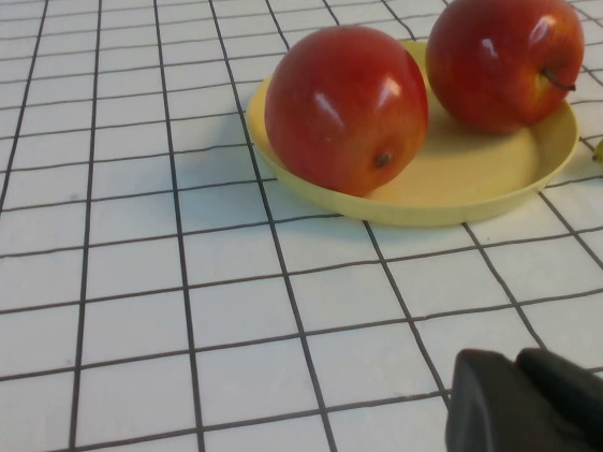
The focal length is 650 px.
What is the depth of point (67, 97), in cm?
43.2
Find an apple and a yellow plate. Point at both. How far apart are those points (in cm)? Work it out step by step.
Apple: pixel (347, 113), depth ~ 28.7 cm
Yellow plate: pixel (468, 176), depth ~ 34.3 cm
Gap in the image plane ~ 7.5 cm
Depth gap = 34.3 - 28.7 = 5.6 cm
Total distance = sqrt(gap in the image plane**2 + depth gap**2) = sqrt(7.5**2 + 5.6**2) = 9.4 cm
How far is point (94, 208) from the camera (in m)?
0.342
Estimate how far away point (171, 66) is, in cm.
45.7
